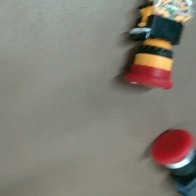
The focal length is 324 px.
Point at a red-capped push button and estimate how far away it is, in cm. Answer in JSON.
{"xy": [187, 166], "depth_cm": 28.1}
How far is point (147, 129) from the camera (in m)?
0.296
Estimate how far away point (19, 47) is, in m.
0.252
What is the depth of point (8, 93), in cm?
25.8
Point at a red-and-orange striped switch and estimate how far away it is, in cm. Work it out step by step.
Location: (156, 47)
Opposite edges: (132, 28), (178, 42)
Span in the image = √((178 - 132)² + (42 - 28)²) = 48 px
Real span ≈ 3.8 cm
Depth = focal length · real span / span in the image = 324 · 3.8 / 48 = 25.7 cm
